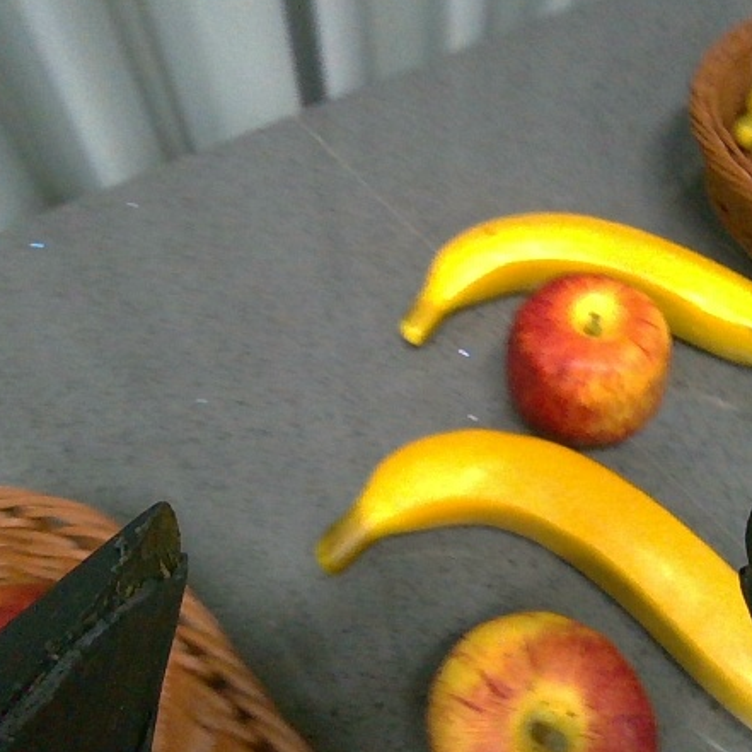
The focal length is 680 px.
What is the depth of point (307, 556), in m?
0.284
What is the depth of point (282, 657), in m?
0.259
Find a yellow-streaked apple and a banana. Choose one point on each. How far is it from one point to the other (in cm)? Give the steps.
Yellow-streaked apple: pixel (534, 691), depth ≈ 19.6 cm
Banana: pixel (515, 483), depth ≈ 26.4 cm
Offset across the image ≈ 5.0 cm
Depth offset = 26.4 − 19.6 = 6.8 cm
Distance = √(offset across the image² + depth offset²) = √(5.0² + 6.8²) = 8.4 cm
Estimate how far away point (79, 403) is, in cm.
33.9
